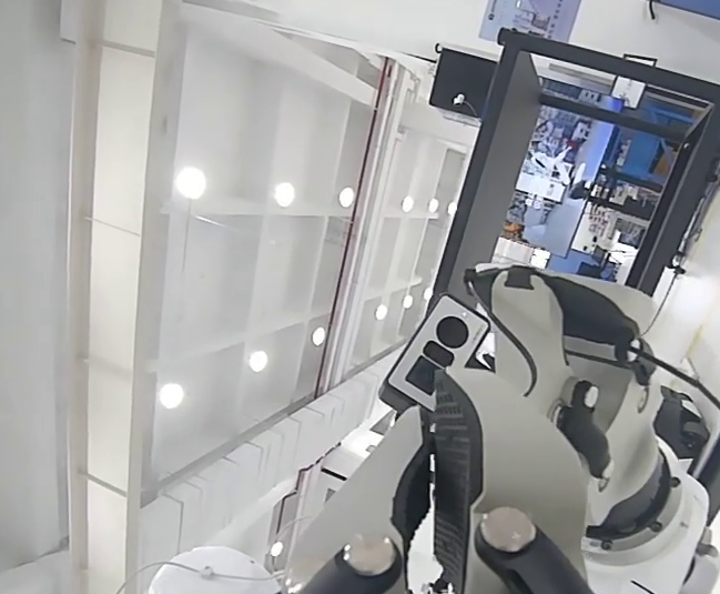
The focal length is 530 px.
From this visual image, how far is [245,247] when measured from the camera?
4196mm

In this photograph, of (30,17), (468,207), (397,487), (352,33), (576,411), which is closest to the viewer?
(397,487)

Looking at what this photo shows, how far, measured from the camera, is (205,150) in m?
3.63

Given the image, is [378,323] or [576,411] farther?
[378,323]

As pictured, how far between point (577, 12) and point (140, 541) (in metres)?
4.59

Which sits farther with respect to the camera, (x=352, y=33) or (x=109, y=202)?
(x=352, y=33)

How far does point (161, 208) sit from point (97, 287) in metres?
0.55

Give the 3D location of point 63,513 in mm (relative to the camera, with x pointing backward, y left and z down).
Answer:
(-3702, 1959, 1442)

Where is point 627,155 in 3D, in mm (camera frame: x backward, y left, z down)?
(-3606, -1820, -973)

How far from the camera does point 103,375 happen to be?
3.31 m

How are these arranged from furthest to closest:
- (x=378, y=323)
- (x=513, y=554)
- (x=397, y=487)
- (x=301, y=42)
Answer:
1. (x=378, y=323)
2. (x=301, y=42)
3. (x=397, y=487)
4. (x=513, y=554)

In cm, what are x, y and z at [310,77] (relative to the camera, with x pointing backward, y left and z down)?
(-412.0, 35.4, -152.6)

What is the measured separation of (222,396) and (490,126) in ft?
13.00

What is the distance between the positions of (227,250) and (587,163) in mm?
2654

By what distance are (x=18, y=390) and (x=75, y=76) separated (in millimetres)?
1698

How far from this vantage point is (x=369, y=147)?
4867 mm

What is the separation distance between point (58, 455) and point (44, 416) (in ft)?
1.01

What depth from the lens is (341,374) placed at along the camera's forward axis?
5.53 meters

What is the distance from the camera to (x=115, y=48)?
2.95m

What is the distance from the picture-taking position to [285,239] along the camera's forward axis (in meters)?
4.54

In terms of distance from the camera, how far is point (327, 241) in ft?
16.60

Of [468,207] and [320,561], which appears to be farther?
[468,207]

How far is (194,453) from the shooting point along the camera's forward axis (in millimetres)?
4332
